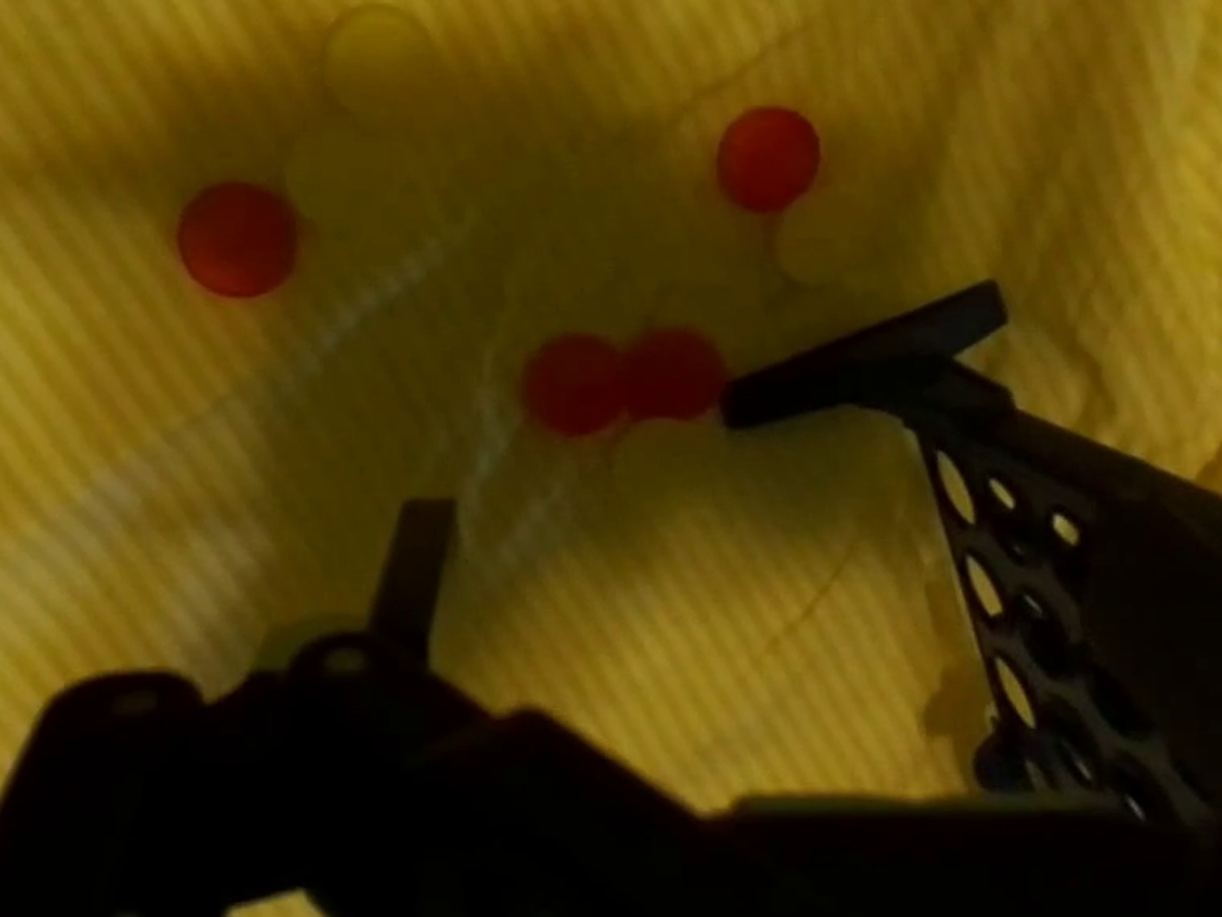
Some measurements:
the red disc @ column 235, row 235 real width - 3 centimetres
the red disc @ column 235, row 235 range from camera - 33 centimetres
